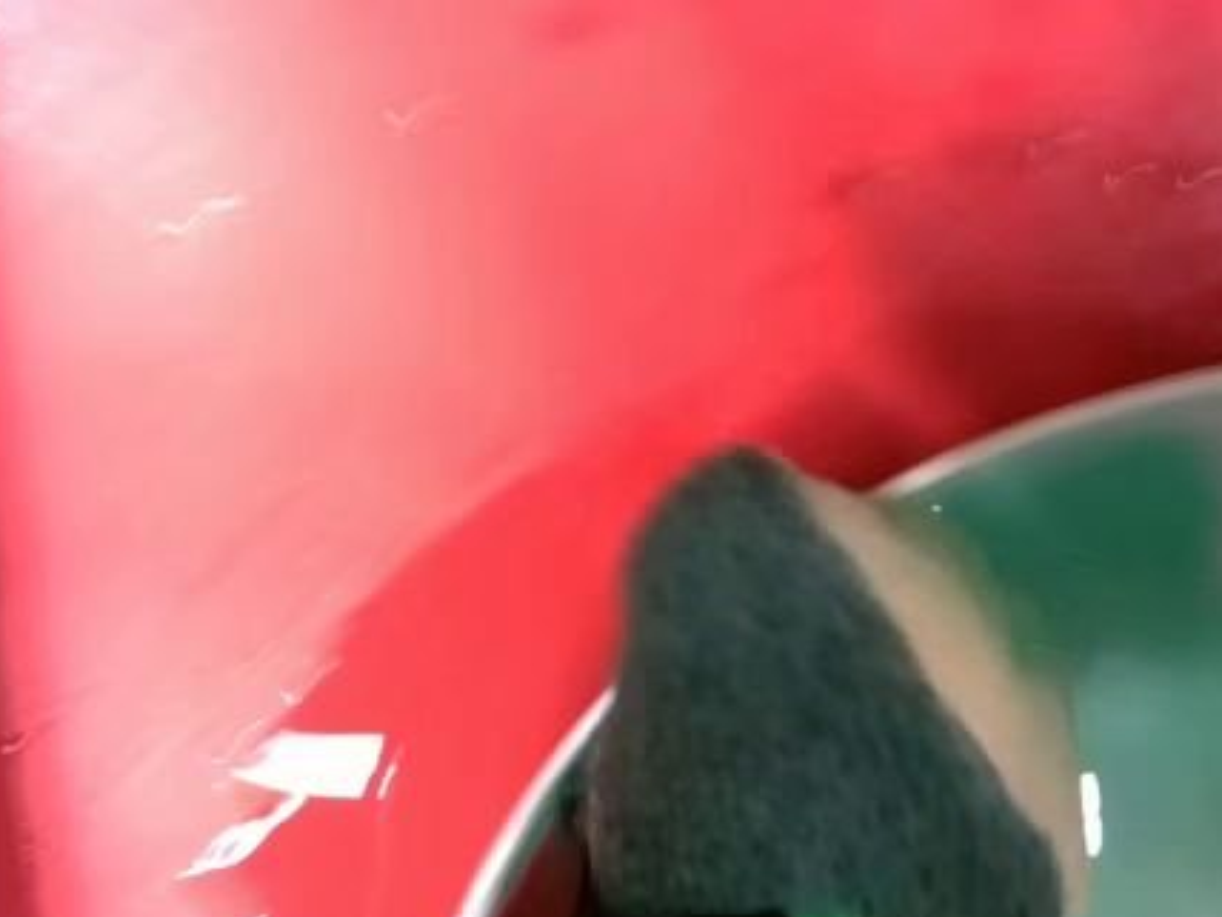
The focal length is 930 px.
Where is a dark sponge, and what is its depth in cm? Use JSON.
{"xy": [803, 727], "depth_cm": 8.3}
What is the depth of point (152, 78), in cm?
8.7
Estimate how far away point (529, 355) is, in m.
0.097
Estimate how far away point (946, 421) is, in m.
0.102
